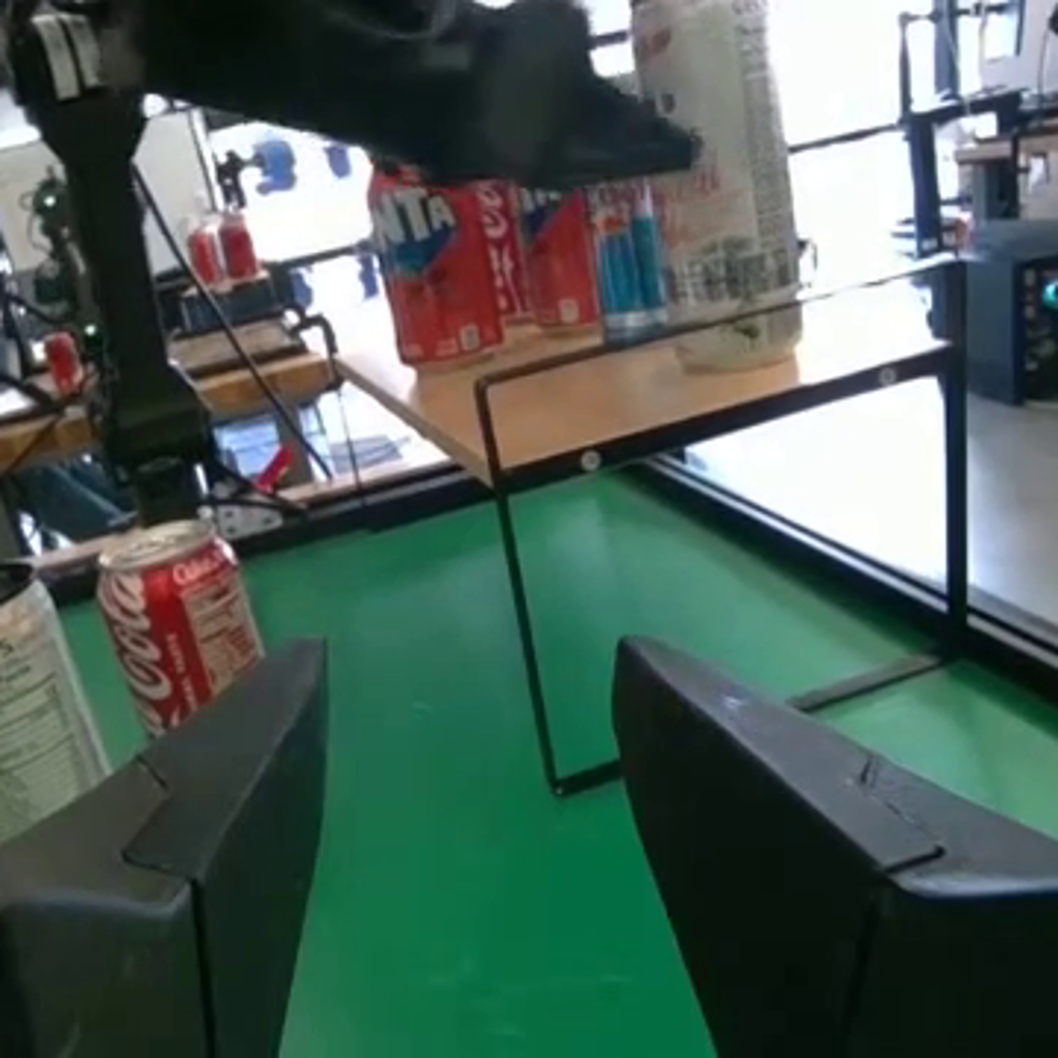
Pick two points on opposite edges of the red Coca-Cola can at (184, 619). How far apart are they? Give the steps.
Real size ≈ 6.5 cm
Edges: (116, 644), (249, 597)
Apparent size = sqrt((249 - 116)^2 + (644 - 597)^2) = 141 px
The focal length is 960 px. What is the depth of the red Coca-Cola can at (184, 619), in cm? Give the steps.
Distance = focal length * real size / apparent size = 960 * 6.5 / 141 = 44.3 cm
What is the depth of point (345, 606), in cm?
68.1
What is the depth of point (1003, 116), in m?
3.23
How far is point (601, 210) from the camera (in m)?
0.49
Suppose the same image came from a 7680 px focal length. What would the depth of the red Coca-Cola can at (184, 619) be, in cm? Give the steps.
Distance = focal length * real size / apparent size = 7680 * 6.5 / 141 = 354.0 cm
